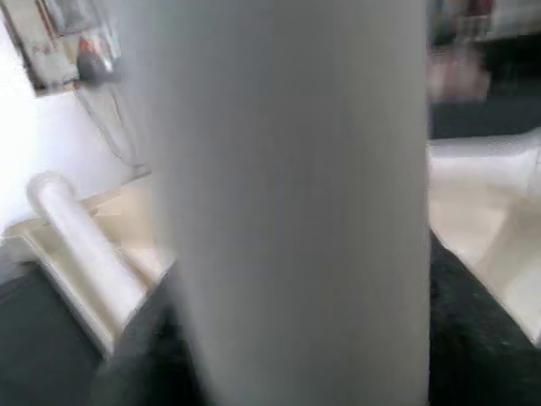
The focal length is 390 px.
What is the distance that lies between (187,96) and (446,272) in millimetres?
54

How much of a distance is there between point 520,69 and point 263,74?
1102 millimetres

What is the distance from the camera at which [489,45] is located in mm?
931

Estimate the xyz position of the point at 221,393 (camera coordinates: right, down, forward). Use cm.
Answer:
(-0.7, 2.9, 5.9)

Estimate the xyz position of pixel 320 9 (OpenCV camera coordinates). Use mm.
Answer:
(6, -22, 45)

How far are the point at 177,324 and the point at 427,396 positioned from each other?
1.60 inches

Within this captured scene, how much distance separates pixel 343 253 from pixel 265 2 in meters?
0.034

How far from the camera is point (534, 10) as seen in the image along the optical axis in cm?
85.0

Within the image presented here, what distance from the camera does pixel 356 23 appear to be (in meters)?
0.046

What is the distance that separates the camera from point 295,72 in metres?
0.047

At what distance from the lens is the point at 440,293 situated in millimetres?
64

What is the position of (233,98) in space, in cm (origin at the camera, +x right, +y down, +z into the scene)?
(-0.5, -1.3, 4.8)

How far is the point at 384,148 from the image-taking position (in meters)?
0.052

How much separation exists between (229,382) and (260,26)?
0.049 meters

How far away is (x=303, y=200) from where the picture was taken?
0.052 m

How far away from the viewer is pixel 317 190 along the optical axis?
5.1 centimetres

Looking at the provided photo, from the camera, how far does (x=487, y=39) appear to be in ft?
3.033
